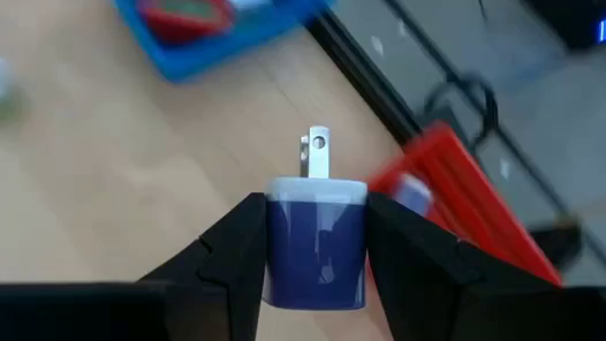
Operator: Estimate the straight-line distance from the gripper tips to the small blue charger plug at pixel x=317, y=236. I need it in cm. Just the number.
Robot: 1.7
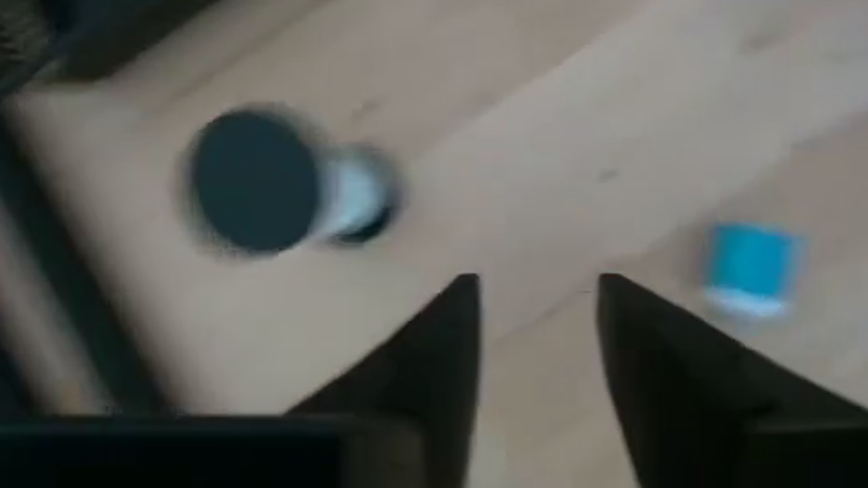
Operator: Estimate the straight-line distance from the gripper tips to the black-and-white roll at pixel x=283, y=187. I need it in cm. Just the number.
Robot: 9.5
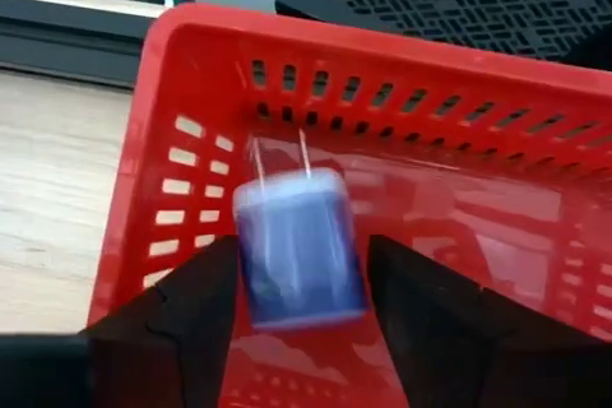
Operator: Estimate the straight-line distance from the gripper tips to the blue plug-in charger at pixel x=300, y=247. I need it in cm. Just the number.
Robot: 1.3
